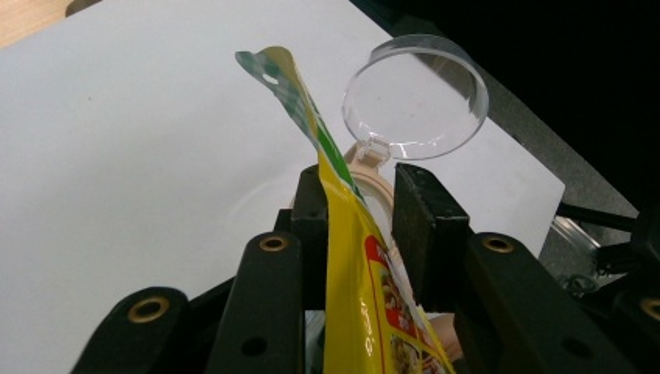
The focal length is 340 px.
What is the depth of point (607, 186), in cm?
136.5
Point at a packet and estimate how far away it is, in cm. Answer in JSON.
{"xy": [382, 340], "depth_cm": 6.8}
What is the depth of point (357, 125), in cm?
20.9
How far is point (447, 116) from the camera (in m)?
0.20
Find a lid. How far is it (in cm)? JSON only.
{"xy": [416, 97], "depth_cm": 19.5}
